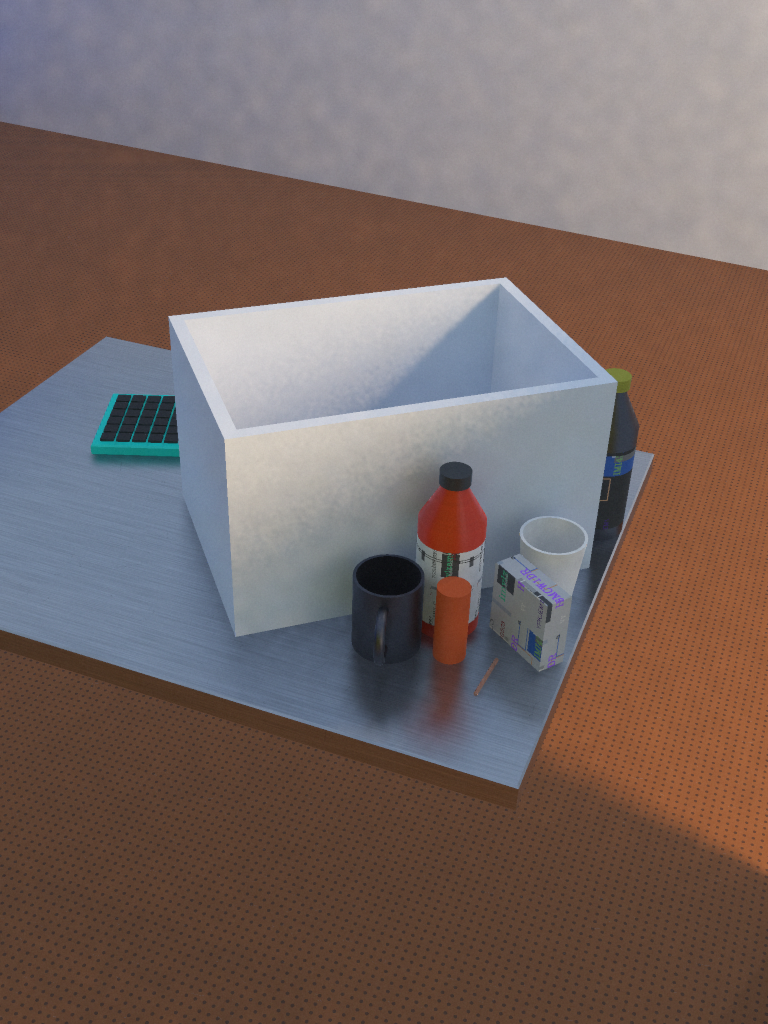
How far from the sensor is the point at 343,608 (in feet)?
3.823

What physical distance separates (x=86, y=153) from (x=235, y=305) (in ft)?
5.039

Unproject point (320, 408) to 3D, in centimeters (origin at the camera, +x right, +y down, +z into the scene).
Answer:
(-7.1, -11.6, 132.4)

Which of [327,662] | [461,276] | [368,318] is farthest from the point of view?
[461,276]

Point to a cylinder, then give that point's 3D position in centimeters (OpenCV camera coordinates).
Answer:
(451, 620), at (6.2, 9.9, 108.5)

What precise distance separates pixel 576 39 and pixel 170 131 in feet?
5.376

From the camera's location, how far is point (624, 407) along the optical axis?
1.215 m

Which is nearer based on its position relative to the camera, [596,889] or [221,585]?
[221,585]

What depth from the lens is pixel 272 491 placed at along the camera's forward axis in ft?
3.484

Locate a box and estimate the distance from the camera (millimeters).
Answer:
(530, 612), 1091 millimeters

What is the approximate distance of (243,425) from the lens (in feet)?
4.274

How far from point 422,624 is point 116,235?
3.017 meters

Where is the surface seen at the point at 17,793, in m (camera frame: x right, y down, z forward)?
(-0.578, 0.444, 1.867)

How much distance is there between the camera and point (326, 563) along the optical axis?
44.38 inches

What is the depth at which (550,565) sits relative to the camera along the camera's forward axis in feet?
3.689

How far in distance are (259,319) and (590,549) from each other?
42.1 cm

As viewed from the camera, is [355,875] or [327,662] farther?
[355,875]

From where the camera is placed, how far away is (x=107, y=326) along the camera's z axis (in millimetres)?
3279

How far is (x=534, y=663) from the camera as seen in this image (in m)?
1.110
